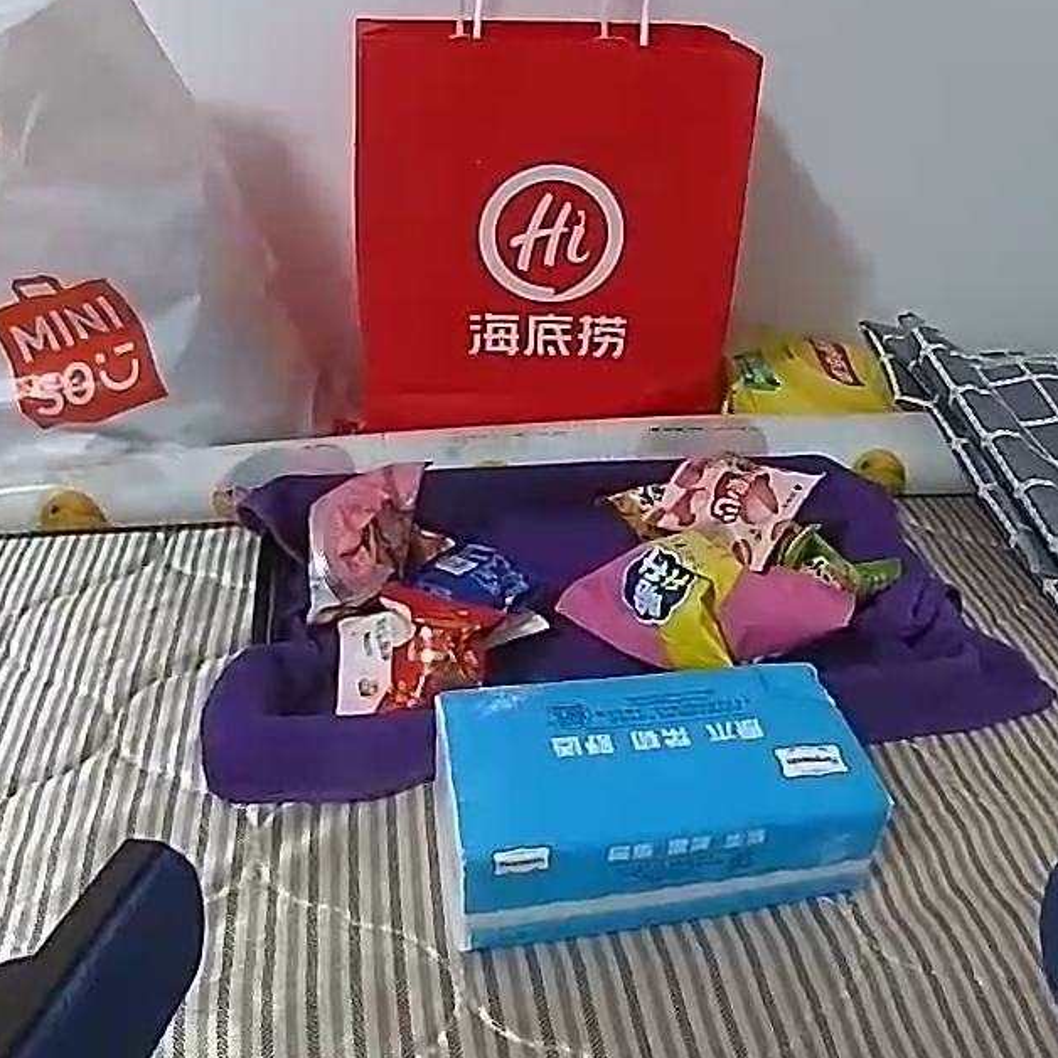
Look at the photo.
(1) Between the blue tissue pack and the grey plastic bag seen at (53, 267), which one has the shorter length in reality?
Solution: blue tissue pack
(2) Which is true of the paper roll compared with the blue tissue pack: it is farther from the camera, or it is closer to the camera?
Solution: farther
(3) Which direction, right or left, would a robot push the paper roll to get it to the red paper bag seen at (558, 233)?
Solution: right
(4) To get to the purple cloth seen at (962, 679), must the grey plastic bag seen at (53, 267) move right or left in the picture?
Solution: right
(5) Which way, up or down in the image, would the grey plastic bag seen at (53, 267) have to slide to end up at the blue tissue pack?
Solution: down
